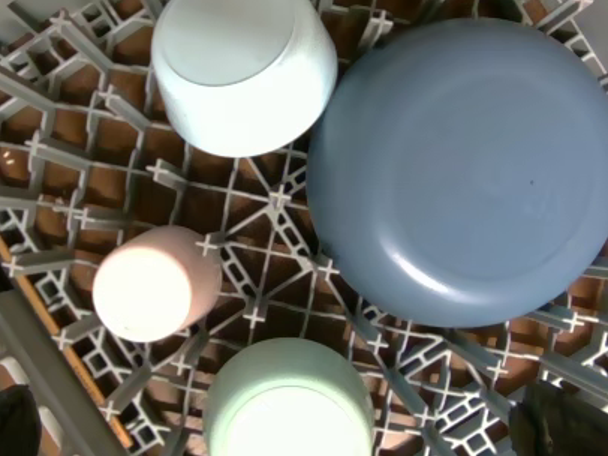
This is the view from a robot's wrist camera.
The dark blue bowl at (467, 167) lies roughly 8.9 in from the fingertips.
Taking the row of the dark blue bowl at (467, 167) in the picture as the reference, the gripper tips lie below it.
